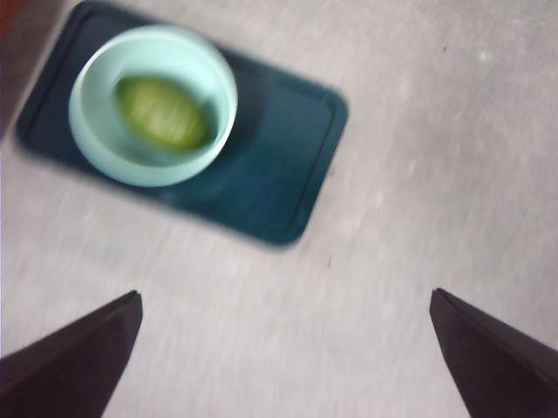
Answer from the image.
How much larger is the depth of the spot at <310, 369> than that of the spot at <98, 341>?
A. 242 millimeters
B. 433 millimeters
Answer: A
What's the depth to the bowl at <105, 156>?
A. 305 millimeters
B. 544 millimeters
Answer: A
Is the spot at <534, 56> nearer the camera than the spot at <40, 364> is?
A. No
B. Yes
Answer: A
